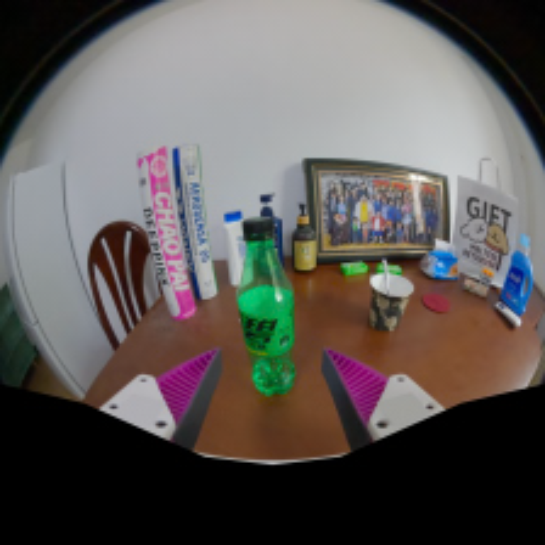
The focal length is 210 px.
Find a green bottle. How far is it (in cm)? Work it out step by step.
Pixel: (263, 293)
Edge pixels: (239, 311), (294, 301)
Apparent size = √((294 - 239)² + (311 - 301)²) = 56 px
Actual size ≈ 6.0 cm
Distance from the camera = focal length × actual size / apparent size = 210 × 6.0 / 56 = 22.5 cm
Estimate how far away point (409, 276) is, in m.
0.58
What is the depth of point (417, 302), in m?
0.45
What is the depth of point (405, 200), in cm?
63.8
